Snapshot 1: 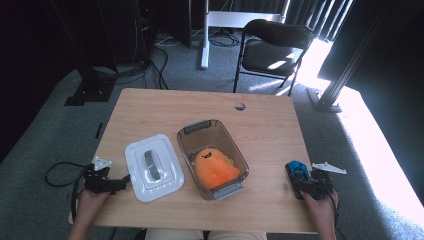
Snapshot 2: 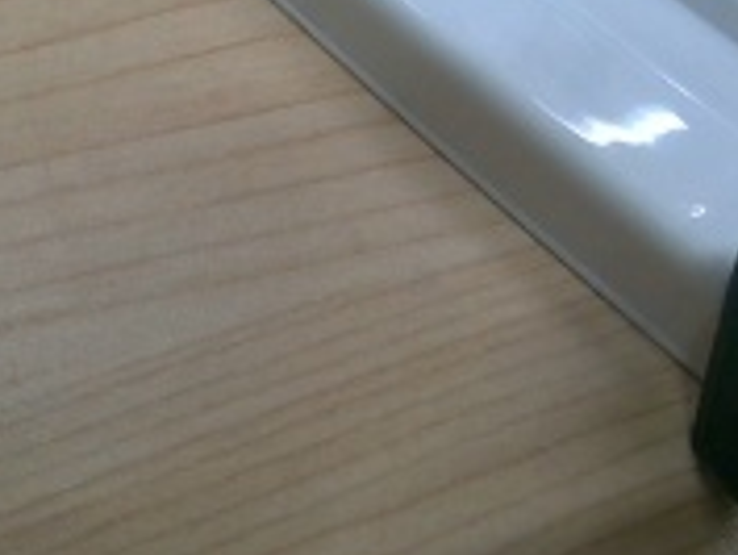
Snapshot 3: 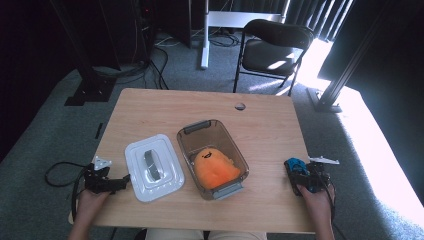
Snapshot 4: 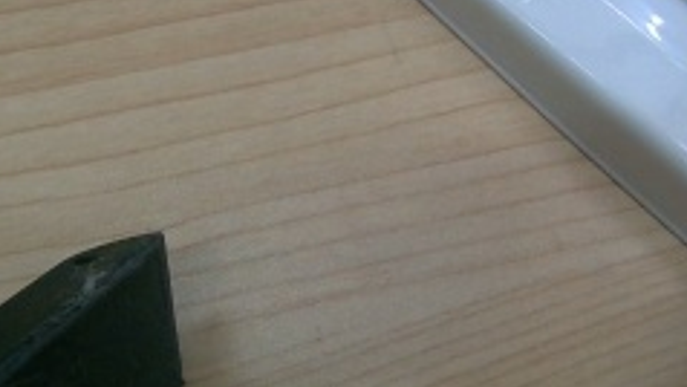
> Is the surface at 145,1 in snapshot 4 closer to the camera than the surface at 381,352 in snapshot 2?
No
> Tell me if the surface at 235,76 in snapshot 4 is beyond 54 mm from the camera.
Yes
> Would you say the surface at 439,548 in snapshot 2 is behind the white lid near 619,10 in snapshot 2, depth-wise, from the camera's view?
No
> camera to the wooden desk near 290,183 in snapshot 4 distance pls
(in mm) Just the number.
113
